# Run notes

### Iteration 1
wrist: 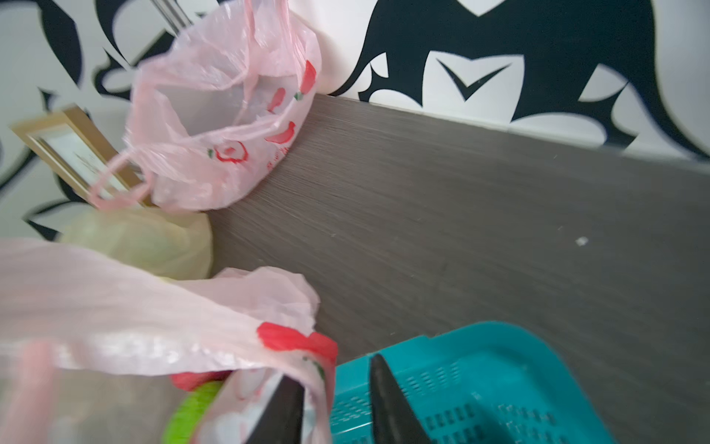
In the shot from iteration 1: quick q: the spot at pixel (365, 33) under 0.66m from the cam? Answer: yes
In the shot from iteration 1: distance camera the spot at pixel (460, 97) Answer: 0.339m

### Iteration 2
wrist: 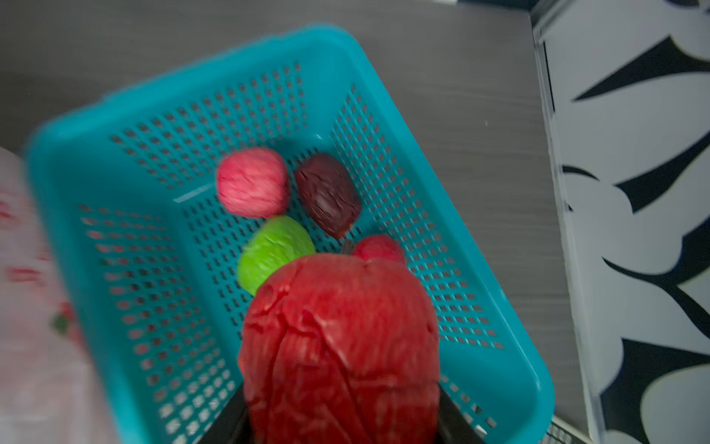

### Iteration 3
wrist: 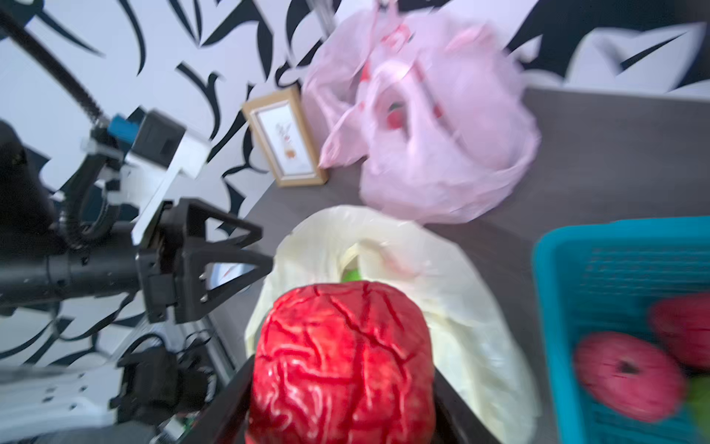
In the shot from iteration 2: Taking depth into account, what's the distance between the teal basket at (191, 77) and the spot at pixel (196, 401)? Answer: 0.231m
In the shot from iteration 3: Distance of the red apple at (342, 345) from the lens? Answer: 0.068m
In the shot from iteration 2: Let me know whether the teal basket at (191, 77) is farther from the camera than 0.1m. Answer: yes
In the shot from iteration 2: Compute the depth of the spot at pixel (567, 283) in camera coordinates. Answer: 0.315m
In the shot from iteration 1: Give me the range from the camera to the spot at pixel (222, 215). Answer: 0.431m
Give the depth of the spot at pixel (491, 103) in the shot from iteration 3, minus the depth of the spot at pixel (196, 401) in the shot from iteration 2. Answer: 0.170m
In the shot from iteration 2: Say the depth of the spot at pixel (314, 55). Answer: 0.209m
